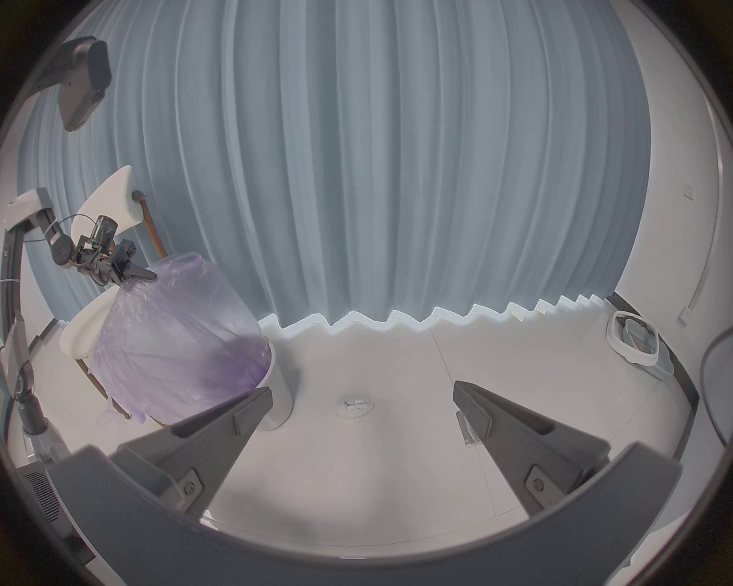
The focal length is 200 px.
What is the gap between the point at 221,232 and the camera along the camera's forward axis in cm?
60.4

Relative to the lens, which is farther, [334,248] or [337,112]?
[334,248]

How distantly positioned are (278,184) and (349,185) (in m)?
0.230

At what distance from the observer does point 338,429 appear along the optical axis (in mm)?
507

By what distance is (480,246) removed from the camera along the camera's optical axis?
0.653 m

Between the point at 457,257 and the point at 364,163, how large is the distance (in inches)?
18.04

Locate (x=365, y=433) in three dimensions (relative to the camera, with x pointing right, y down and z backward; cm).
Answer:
(0.0, 39.4, -49.6)

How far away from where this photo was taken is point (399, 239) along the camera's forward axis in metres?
0.651

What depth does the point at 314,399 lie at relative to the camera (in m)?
0.591

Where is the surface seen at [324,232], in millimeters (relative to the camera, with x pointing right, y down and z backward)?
(-130, -200, -609)

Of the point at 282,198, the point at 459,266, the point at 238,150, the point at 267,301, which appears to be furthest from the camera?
the point at 267,301

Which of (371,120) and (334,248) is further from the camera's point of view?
(334,248)

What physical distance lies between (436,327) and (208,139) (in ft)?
3.646

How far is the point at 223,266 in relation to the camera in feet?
2.147

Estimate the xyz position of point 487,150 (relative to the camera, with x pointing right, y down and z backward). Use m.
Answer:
(0.378, -0.445, -0.468)

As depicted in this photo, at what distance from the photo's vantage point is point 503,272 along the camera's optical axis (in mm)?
714

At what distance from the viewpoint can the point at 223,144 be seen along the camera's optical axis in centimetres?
47.1

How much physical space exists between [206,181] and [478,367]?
1145mm

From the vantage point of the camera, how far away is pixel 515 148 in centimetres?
44.9

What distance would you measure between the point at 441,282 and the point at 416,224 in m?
0.260

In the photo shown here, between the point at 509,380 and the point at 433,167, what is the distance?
742 mm

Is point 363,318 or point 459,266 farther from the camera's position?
point 363,318

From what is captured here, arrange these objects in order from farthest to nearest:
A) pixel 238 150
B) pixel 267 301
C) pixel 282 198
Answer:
1. pixel 267 301
2. pixel 282 198
3. pixel 238 150
